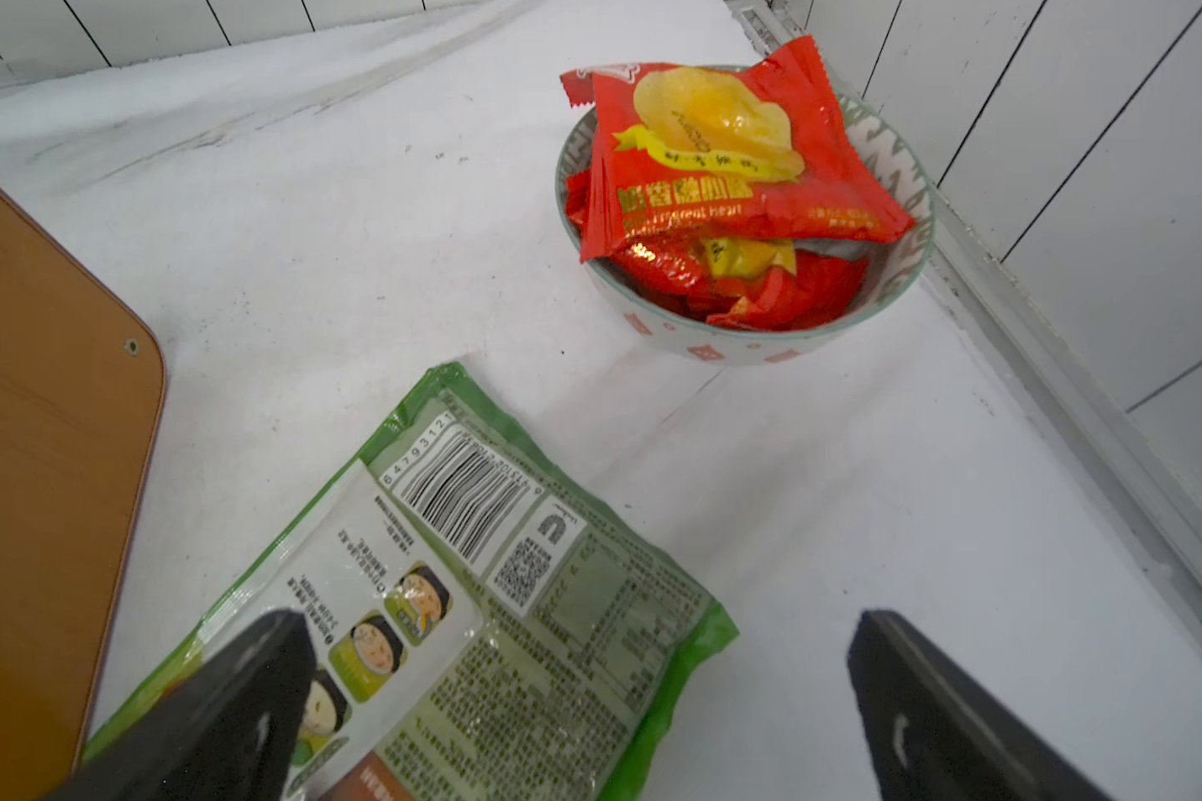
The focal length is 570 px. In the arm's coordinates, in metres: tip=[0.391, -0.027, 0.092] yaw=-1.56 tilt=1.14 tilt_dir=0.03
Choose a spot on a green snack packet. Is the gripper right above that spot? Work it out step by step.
Green snack packet: pixel (515, 636)
Where the gripper would land: (596, 697)
Offset right in the image: about -0.023 m
Offset up in the image: about 0.013 m
Image right, in the arm's axes = (cos(yaw), sin(yaw)) = (cos(-1.56), sin(-1.56)) = (0.011, -1.000)
Image up, in the arm's axes = (-sin(yaw), cos(yaw)) = (1.000, 0.011)
Move = offset right * image right + offset up * image up = -0.023 * (0.011, -1.000) + 0.013 * (1.000, 0.011) = (0.013, 0.023) m
Target = tip + move = (0.391, -0.027) + (0.013, 0.023) = (0.404, -0.004) m
Distance to move = sqrt(0.013^2 + 0.023^2) = 0.026 m
Lined up (within 0.02 m)? 0.026 >= 0.02, so no
